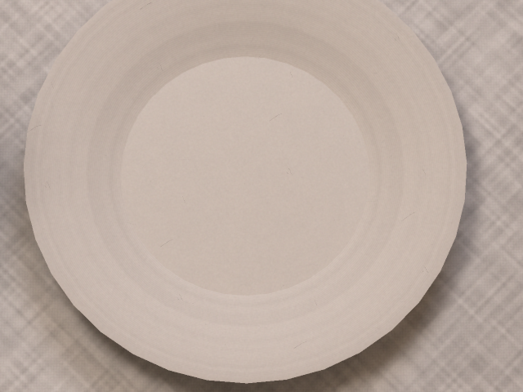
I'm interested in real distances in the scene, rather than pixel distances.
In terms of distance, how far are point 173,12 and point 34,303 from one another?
147 mm

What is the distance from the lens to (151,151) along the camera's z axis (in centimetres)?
98.6

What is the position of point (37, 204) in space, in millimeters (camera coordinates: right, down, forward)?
(-99, 4, 963)

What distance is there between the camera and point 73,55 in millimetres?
981

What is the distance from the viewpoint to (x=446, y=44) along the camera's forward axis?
39.54 inches

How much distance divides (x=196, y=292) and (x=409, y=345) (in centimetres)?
9.8

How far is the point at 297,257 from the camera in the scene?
973 mm

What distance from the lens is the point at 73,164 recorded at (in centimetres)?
97.5

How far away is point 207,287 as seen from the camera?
0.969 m

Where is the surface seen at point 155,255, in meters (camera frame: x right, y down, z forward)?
(-0.047, 0.026, 0.973)

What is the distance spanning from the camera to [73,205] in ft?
3.181

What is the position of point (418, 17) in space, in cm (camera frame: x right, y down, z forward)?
(7.3, -8.3, 100.8)

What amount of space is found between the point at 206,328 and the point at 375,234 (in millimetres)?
87

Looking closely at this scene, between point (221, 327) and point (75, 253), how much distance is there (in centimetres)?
7.2

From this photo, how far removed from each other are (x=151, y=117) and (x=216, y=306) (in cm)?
9.4

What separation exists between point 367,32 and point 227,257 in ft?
0.397

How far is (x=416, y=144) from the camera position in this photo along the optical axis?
3.209 ft

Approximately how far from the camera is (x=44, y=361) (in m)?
0.964
